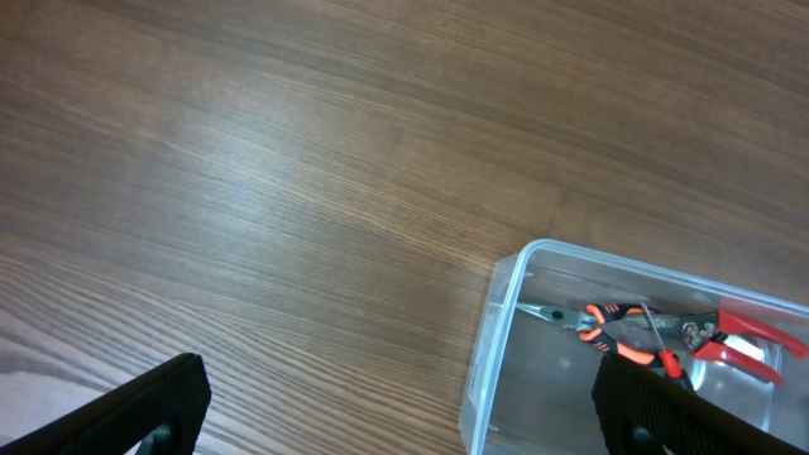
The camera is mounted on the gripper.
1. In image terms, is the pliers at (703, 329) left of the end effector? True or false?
false
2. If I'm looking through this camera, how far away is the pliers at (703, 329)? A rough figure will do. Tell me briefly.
Approximately 14 inches.
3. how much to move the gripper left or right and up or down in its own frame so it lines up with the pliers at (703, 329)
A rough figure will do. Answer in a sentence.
Move 10 inches to the right and 7 inches down.
